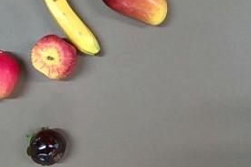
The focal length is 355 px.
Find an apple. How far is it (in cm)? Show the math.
Location: (55, 57)
Opposite edges: (36, 44), (73, 70)
Size in the image = sqrt((73 - 36)^2 + (70 - 44)^2) = 45 px
True size ≈ 6.8 cm
Depth = focal length * true size / size in the image = 355 * 6.8 / 45 = 53.6 cm
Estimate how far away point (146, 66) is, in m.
0.601
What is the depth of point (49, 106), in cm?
61.0
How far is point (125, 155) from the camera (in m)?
0.619
